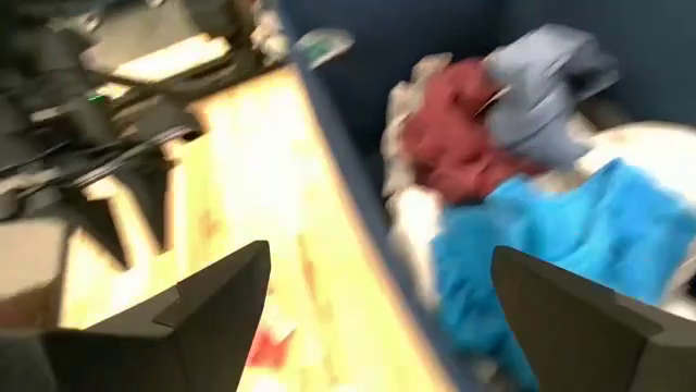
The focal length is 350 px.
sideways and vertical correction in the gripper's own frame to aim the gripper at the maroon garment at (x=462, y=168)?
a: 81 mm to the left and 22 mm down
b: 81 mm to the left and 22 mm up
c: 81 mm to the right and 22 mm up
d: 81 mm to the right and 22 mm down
d

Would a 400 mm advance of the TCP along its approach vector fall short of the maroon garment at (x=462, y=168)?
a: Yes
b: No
b

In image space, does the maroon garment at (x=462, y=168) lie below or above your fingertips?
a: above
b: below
a

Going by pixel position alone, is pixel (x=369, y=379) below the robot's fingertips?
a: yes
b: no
a

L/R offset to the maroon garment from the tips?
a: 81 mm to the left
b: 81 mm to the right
b

